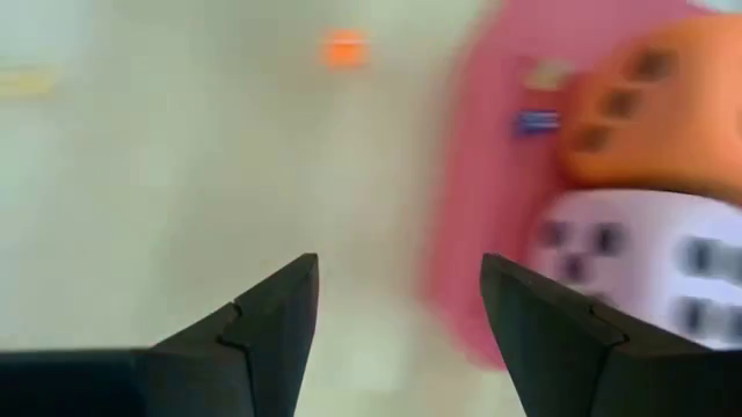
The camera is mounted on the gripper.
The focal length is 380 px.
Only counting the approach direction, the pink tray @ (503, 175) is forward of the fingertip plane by 0.128 m.
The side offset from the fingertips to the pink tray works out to 0.072 m right.
